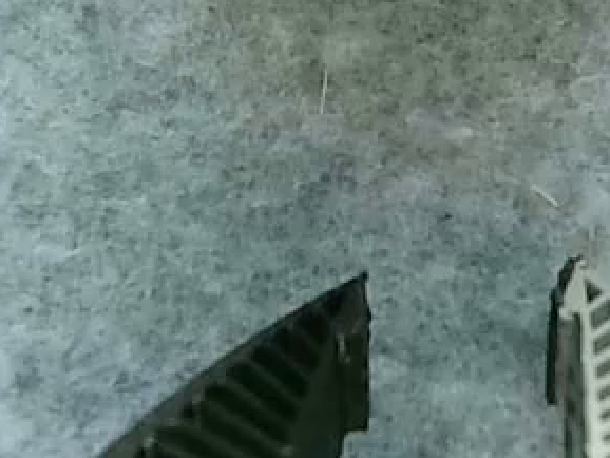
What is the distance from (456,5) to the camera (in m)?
0.131

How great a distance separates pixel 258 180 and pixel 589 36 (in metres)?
0.051

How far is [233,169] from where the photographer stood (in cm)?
13.8

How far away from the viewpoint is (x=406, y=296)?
13.3 centimetres

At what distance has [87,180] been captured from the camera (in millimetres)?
143

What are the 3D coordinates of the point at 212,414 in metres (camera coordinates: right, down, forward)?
(-0.010, 0.020, 0.108)

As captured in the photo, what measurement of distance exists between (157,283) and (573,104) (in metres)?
0.064

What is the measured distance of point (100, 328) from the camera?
5.58 inches

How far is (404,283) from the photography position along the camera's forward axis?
13.3cm

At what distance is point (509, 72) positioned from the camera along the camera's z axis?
5.11 inches

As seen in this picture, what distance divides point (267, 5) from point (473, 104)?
0.110ft

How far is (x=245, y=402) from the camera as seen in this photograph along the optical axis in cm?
11.0

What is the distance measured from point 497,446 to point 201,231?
2.02 inches

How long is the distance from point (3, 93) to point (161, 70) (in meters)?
0.024

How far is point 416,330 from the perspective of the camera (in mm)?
133

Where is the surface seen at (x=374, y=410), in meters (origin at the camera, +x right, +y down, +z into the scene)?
(0.010, 0.025, 0.134)

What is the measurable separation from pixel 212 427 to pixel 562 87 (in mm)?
65

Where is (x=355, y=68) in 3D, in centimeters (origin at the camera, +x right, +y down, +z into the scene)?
(0.7, -2.3, 13.5)
